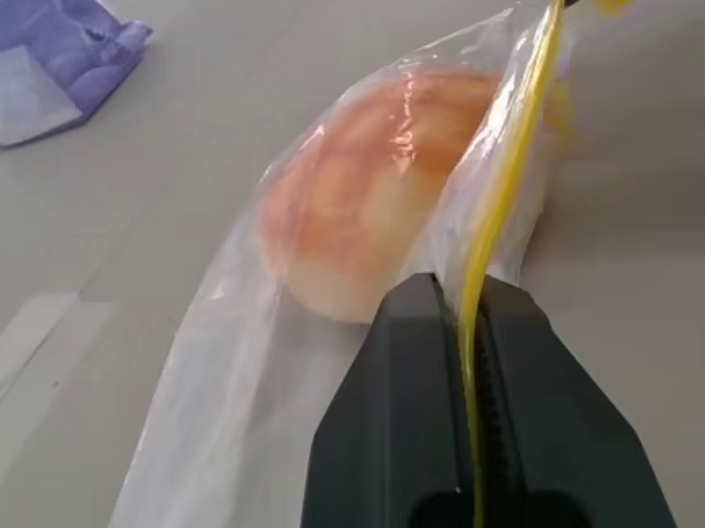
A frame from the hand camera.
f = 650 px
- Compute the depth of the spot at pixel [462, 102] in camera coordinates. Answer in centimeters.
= 17.7
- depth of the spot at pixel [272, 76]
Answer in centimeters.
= 36.1
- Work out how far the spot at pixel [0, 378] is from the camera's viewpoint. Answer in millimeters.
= 253
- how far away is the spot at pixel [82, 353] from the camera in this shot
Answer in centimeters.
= 24.1
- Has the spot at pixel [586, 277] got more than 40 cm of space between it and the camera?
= No.
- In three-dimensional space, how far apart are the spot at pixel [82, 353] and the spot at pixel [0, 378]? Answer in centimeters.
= 3.9
